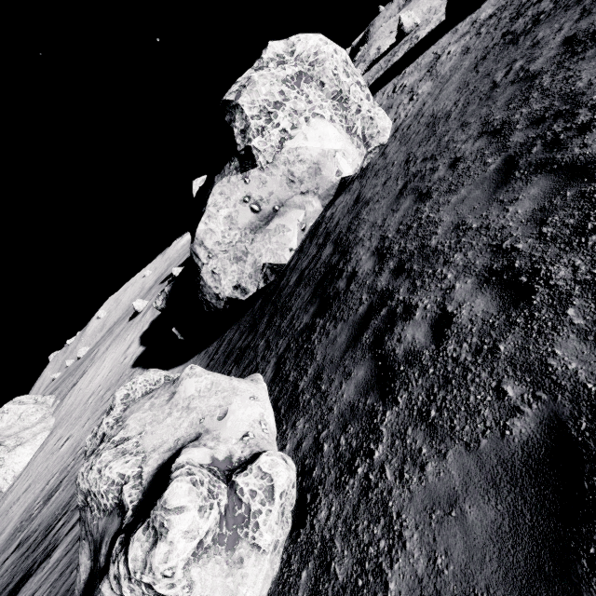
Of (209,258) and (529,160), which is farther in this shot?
(209,258)

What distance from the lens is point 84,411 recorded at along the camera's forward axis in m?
33.3

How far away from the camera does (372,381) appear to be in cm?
479

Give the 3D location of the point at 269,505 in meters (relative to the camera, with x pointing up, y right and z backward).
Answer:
(-2.55, -0.35, -3.67)

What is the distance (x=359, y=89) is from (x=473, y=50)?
20.6 ft

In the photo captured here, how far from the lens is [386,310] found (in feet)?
19.3

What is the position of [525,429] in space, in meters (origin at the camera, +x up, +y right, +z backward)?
(-1.19, 2.06, -2.70)

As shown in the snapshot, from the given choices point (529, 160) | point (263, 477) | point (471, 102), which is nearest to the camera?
point (263, 477)

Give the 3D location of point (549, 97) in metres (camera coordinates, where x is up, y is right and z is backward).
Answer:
(4.37, 5.48, -6.49)

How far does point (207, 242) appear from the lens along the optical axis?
15.2m

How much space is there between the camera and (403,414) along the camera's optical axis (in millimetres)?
3875

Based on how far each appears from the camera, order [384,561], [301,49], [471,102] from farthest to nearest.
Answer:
[301,49]
[471,102]
[384,561]

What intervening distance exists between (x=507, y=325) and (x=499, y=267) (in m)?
1.12

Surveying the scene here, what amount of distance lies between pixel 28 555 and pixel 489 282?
26.2 m

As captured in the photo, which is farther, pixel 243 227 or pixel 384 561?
pixel 243 227

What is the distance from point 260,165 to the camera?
45.4 ft

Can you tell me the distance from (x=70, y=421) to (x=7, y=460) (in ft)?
29.5

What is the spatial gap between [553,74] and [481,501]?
9542 mm

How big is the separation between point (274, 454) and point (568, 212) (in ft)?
16.8

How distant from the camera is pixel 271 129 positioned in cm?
1335

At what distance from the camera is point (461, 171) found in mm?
7414

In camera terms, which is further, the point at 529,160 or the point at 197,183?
the point at 197,183

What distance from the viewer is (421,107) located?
15477 mm
